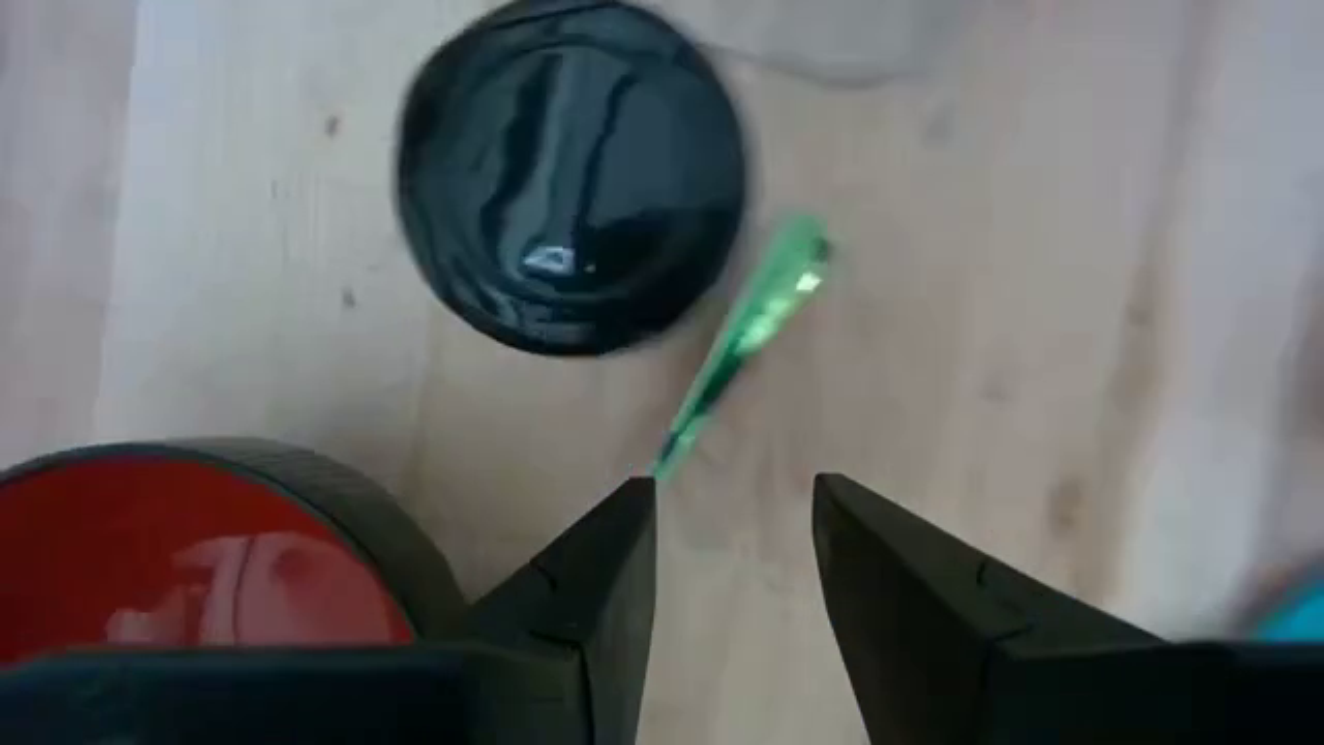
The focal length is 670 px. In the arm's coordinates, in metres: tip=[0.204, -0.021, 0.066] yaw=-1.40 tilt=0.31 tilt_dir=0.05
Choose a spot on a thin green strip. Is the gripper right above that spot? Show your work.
Thin green strip: pixel (741, 348)
Going straight down, the gripper lands at: (694, 438)
Offset right in the image ≈ 0.013 m
Offset up in the image ≈ 0.025 m
Image right, in the arm's axes = (cos(yaw), sin(yaw)) = (cos(-1.40), sin(-1.40)) = (0.170, -0.985)
Image up, in the arm's axes = (-sin(yaw), cos(yaw)) = (0.985, 0.170)
Move = offset right × image right + offset up × image up = 0.013 × (0.170, -0.985) + 0.025 × (0.985, 0.170) = (0.027, -0.009) m
Target = tip + move = (0.204, -0.021) + (0.027, -0.009) = (0.231, -0.030) m
Length of the move = √(0.027² + (-0.009)²) = 0.028 m
Lined up (within 0.02 m)? 0.028 ≥ 0.02, so no
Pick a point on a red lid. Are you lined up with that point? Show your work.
Red lid: pixel (187, 549)
Going straight down, the gripper lands at: (694, 438)
Offset right in the image ≈ -0.114 m
Offset up in the image ≈ -0.019 m
Image right, in the arm's axes = (cos(yaw), sin(yaw)) = (cos(-1.40), sin(-1.40)) = (0.170, -0.985)
Image up, in the arm's axes = (-sin(yaw), cos(yaw)) = (0.985, 0.170)
Move = offset right × image right + offset up × image up = -0.114 × (0.170, -0.985) + (-0.019) × (0.985, 0.170) = (-0.038, 0.109) m
Target = tip + move = (0.204, -0.021) + (-0.038, 0.109) = (0.166, 0.088) m
Length of the move = √((-0.038)² + 0.109²) = 0.115 m
Lined up (within 0.02 m)? 0.115 ≥ 0.02, so no
